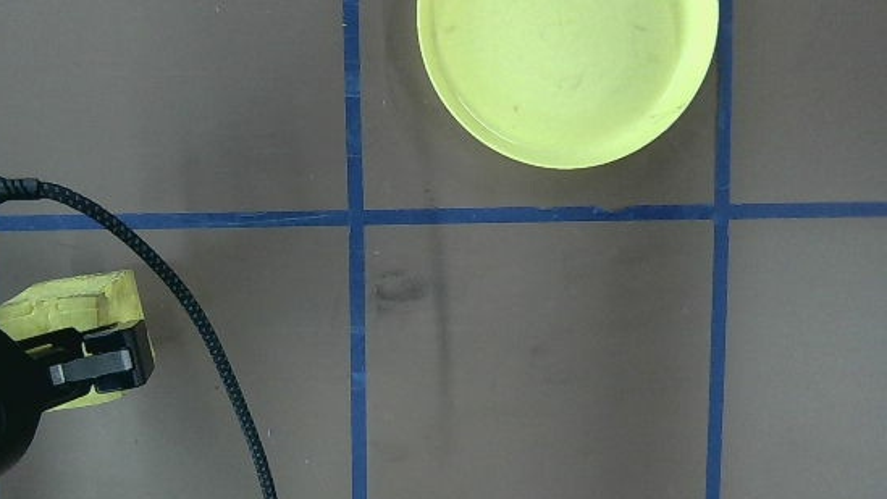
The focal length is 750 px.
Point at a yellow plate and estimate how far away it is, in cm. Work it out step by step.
Location: (569, 21)
Opposite edges: (419, 38), (714, 38)
Apparent size = 714 - 419 = 295 px
True size ≈ 18.3 cm
Distance from the camera = focal length × true size / apparent size = 750 × 18.3 / 295 = 46.5 cm
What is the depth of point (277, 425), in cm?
49.5
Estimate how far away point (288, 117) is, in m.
0.475
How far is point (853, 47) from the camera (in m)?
0.479
